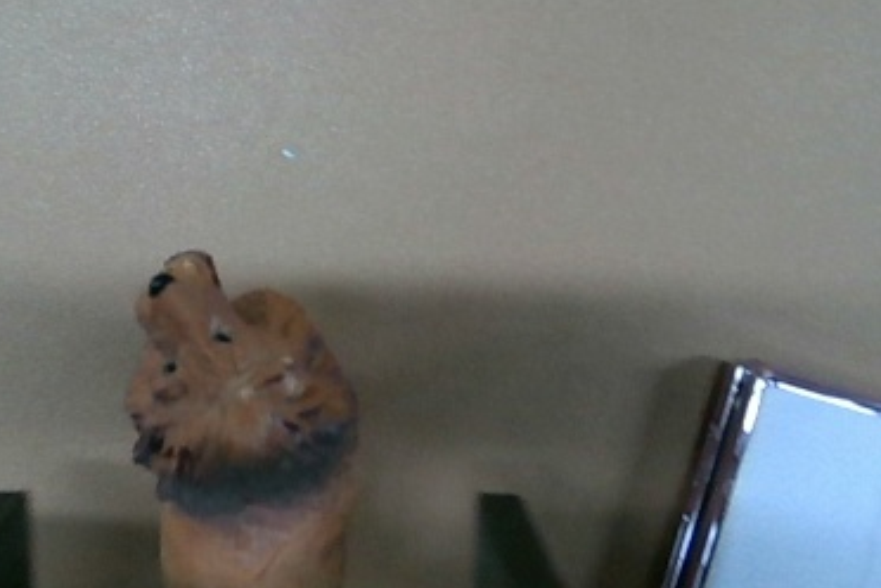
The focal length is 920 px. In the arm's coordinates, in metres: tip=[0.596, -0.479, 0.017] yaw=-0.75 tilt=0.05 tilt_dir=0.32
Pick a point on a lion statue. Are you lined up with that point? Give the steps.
Lion statue: pixel (245, 487)
Where the gripper would land: (252, 528)
Offset right in the image ≈ 0.002 m
Offset up in the image ≈ 0.023 m
Image right, in the arm's axes = (cos(yaw), sin(yaw)) = (cos(-0.75), sin(-0.75)) = (0.732, -0.682)
Image up, in the arm's axes = (-sin(yaw), cos(yaw)) = (0.682, 0.732)
Move = offset right * image right + offset up * image up = 0.002 * (0.732, -0.682) + 0.023 * (0.682, 0.732) = (0.017, 0.015) m
Goal = tip + move = (0.596, -0.479) + (0.017, 0.015) = (0.613, -0.464) m
Length of the move = sqrt(0.017^2 + 0.015^2) = 0.023 m
Lined up (within 0.02 m)? 0.023 >= 0.02, so no
